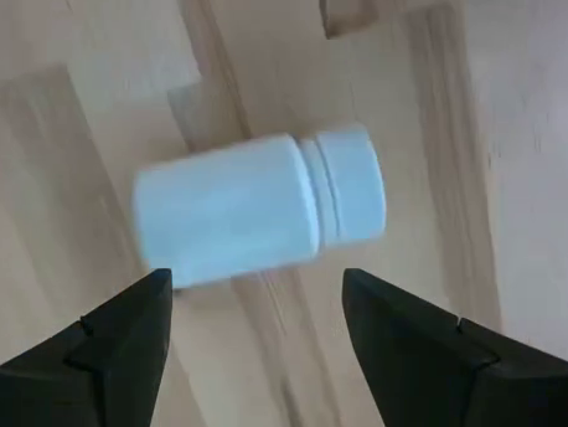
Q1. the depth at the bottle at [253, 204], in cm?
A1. Approximately 11.9 cm.

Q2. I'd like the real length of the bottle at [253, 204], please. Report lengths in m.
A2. Approximately 0.074 m.

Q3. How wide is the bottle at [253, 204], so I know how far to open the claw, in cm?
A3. Approximately 4.1 cm.

